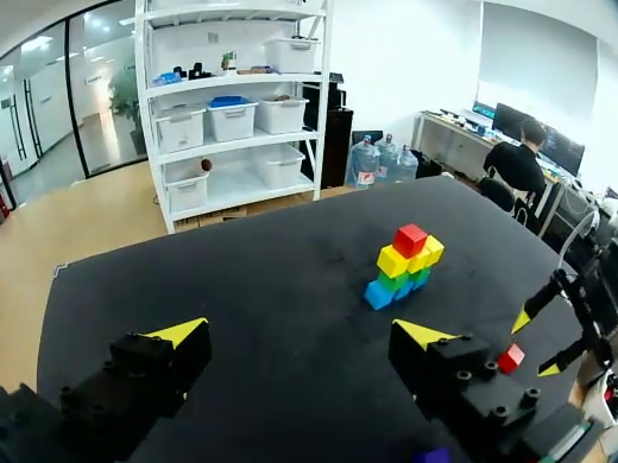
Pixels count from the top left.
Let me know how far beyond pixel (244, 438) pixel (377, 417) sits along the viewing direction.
0.028 meters.

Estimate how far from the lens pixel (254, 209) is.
1.787 meters.

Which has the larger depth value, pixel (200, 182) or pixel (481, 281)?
Pixel (200, 182).

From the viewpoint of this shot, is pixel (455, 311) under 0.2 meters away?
Nope.

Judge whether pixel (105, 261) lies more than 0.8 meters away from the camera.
Nope.

